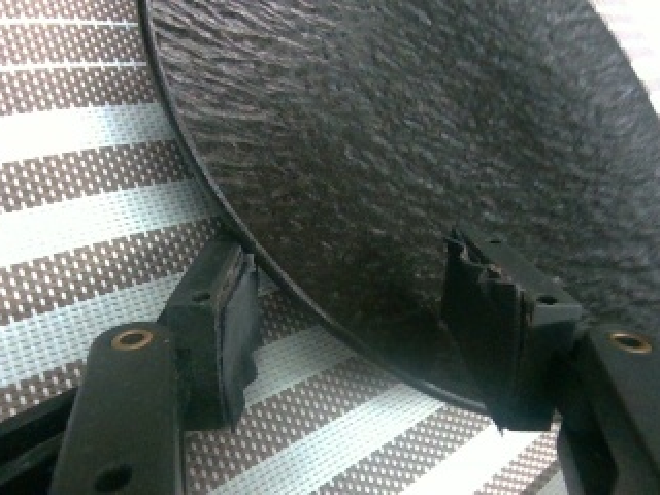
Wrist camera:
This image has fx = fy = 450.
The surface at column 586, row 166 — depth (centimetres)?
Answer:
18 centimetres
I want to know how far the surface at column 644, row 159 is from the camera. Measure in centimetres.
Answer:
19 centimetres
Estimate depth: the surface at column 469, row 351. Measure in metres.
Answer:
0.09 metres
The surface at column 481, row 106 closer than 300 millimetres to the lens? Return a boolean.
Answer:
True
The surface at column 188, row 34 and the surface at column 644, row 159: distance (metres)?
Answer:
0.18 metres
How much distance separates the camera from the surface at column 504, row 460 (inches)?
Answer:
5 inches
